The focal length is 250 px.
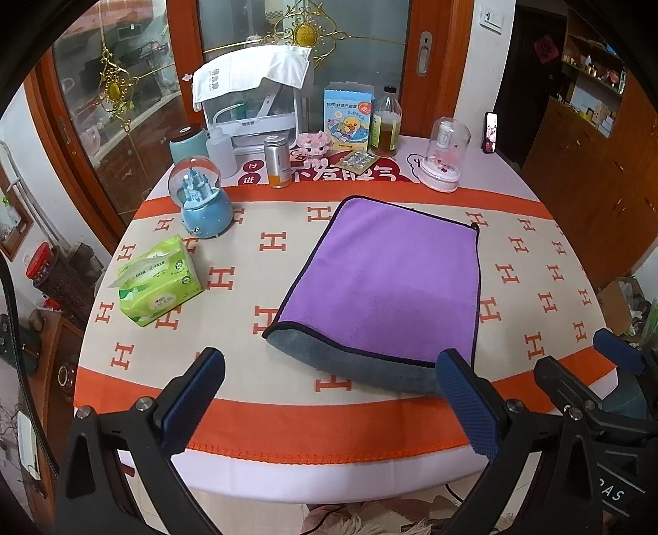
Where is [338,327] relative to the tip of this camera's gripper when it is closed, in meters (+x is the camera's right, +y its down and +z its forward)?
(0.015, 0.032, 0.214)

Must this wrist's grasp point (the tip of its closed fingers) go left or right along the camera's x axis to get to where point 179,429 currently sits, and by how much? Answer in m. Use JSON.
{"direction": "left", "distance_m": 0.051}

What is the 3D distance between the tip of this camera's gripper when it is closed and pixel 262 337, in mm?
214

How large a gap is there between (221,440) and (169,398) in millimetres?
261

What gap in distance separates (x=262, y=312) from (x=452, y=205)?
1.515 feet

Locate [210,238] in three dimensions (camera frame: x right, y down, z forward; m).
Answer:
(-0.224, -0.077, 0.446)

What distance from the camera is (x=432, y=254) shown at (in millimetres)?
419

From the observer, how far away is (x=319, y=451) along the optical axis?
0.836 feet

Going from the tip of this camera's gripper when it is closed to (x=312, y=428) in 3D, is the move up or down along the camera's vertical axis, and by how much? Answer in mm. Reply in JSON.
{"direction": "down", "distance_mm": 148}

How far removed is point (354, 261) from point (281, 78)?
0.45 m

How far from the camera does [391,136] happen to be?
0.56m

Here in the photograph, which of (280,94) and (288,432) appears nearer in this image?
(288,432)

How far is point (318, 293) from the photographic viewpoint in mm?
375

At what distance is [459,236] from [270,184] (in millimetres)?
413

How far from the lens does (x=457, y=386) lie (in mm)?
88

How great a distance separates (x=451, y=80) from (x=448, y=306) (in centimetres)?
72.1

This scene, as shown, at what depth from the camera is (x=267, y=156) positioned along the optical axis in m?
0.47

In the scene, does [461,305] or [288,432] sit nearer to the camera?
[288,432]

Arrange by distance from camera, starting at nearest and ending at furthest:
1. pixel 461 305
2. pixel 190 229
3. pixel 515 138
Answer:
1. pixel 461 305
2. pixel 190 229
3. pixel 515 138

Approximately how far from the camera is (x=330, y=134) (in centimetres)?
61.1

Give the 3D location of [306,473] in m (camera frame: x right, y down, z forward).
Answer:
(-0.025, 0.232, 0.238)

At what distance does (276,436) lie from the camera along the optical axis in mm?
264

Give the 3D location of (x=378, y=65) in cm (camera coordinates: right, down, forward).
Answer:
(15.6, -65.3, 56.0)

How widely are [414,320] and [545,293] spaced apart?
326mm

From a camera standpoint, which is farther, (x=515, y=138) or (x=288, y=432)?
(x=515, y=138)

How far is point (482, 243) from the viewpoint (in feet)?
1.47

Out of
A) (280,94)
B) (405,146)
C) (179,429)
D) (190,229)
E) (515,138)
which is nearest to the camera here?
(179,429)
